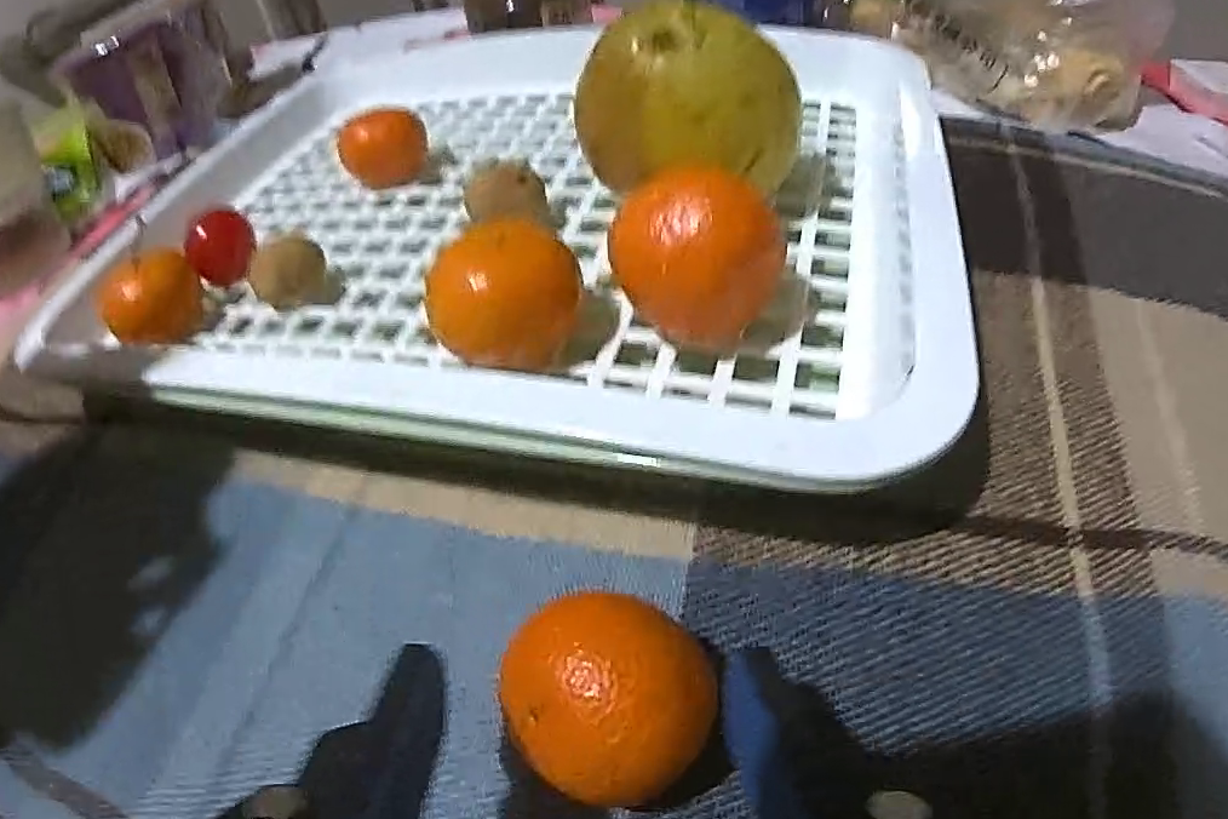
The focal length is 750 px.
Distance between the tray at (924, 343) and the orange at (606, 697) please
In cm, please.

10.0 cm

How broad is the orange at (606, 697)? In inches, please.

1.5 in

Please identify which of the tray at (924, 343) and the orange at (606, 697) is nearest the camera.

the orange

